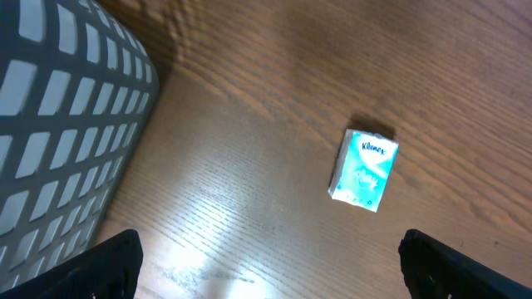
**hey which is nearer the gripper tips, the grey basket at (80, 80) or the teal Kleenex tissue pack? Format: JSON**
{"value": "grey basket"}

